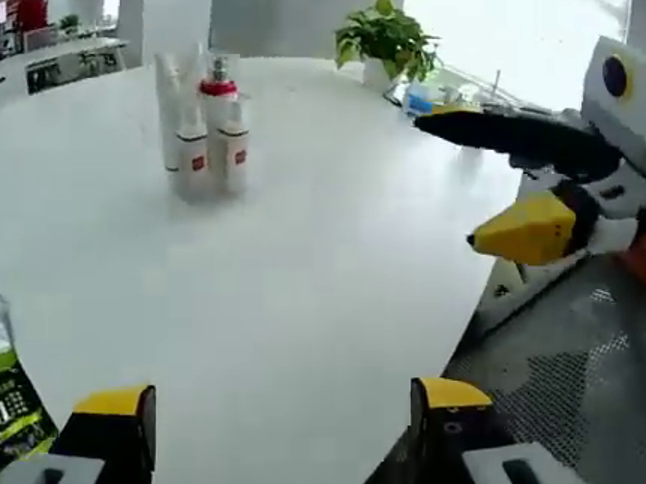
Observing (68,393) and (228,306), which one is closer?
(68,393)

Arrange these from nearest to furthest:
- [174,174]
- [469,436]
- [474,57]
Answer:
[469,436]
[174,174]
[474,57]

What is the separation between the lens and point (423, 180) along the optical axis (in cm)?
51.8

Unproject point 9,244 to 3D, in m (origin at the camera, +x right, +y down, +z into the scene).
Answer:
(-0.318, 0.004, 0.205)

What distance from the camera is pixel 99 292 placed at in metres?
0.211

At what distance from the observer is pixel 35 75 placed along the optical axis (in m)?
2.140

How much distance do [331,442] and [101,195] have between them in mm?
347

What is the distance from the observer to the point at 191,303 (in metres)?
0.233

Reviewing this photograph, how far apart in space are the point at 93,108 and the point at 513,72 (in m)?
2.463

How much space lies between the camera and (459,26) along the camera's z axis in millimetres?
1817

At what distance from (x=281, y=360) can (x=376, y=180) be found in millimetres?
330

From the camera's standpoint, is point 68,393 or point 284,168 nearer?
point 68,393

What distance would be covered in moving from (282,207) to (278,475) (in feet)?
0.910

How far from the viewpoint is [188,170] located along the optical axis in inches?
12.08

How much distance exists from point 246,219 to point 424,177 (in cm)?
34.3

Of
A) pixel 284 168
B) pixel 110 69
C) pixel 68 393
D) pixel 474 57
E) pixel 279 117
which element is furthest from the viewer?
pixel 110 69

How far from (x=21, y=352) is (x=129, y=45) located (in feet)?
9.728

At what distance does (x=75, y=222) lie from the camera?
259 millimetres

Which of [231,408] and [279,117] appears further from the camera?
[279,117]

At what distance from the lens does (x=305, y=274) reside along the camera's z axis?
0.289 meters

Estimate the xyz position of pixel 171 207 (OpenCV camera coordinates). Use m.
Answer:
(-0.164, -0.038, 0.316)

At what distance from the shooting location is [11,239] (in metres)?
0.211

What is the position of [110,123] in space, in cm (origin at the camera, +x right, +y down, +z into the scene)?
(-38.0, -22.0, 45.3)
